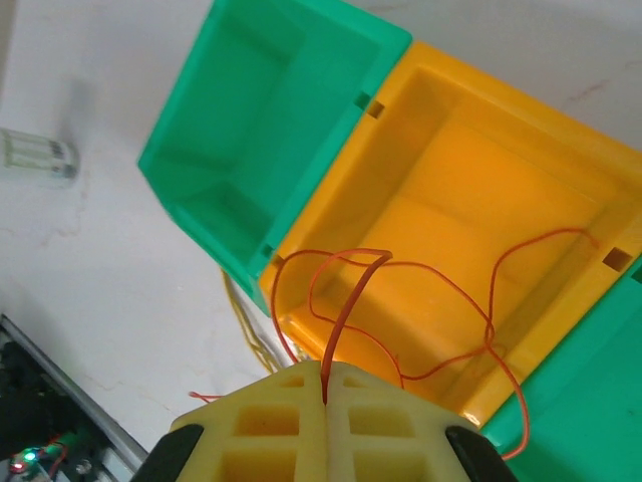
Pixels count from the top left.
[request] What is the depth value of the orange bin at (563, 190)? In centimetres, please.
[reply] about 21.0 centimetres
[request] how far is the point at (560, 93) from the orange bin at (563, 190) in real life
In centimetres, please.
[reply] about 5.4 centimetres
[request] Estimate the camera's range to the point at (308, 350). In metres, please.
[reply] about 0.241 metres
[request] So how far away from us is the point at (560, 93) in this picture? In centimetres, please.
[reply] about 21.4 centimetres
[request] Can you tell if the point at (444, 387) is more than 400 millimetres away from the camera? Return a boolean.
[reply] false
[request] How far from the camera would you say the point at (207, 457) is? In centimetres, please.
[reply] about 5.6 centimetres
